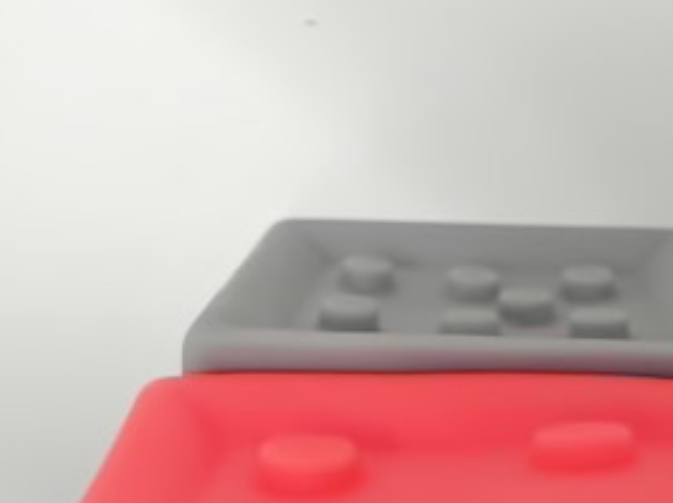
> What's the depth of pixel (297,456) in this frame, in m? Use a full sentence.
Relative to the camera, pixel (297,456) sits at a depth of 0.091 metres.
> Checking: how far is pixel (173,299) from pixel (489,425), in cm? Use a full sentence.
The direct distance between pixel (173,299) and pixel (489,425) works out to 8.4 centimetres.
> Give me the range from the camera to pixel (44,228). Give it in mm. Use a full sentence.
The camera is separated from pixel (44,228) by 174 millimetres.
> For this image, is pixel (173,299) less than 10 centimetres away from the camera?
Nope
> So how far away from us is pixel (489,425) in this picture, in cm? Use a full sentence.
The z-distance from the camera to pixel (489,425) is 9.7 centimetres.
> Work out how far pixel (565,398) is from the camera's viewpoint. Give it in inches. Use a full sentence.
From where the picture was taken, pixel (565,398) is about 3.9 inches away.
